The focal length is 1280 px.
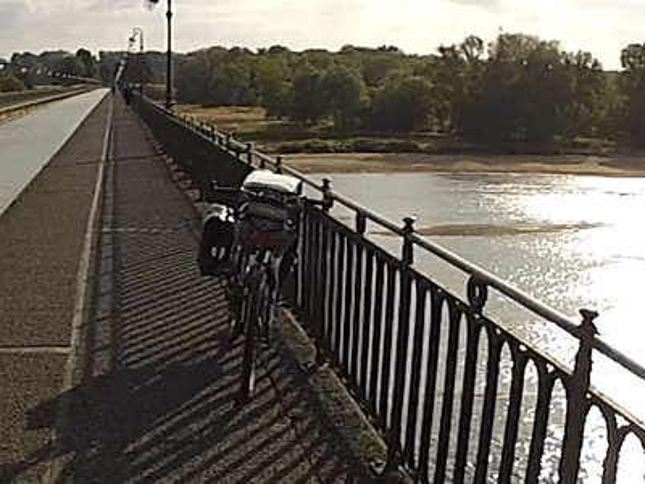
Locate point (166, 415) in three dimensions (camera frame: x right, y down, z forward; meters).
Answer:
(-0.73, 0.81, 5.94)

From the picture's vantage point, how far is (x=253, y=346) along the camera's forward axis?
21.3 feet

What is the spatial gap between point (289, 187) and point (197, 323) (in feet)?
5.15

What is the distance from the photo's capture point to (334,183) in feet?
115

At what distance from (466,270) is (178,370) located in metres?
3.02

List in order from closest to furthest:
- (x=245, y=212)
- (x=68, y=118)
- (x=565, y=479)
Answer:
(x=565, y=479) < (x=245, y=212) < (x=68, y=118)

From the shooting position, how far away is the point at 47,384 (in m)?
6.41

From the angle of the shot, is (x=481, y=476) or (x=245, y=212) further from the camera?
(x=245, y=212)

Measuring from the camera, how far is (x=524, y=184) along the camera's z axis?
38716 mm

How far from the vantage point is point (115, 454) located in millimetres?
5333

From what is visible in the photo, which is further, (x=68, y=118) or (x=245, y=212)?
(x=68, y=118)

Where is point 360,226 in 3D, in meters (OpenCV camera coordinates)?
(0.18, -0.08, 6.43)

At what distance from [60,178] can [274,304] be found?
16.1 meters

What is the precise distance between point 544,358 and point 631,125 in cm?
6134

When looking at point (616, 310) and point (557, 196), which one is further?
point (557, 196)

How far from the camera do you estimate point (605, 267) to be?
17.1 meters

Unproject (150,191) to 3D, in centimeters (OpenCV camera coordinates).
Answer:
(-255, -75, 1887)

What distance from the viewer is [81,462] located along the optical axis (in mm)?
5215

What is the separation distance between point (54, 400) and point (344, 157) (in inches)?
1955

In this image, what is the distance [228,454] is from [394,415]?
0.74m

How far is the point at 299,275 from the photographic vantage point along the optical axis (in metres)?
8.25

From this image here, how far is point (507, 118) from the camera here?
7191cm

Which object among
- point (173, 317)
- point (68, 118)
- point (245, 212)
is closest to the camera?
point (245, 212)
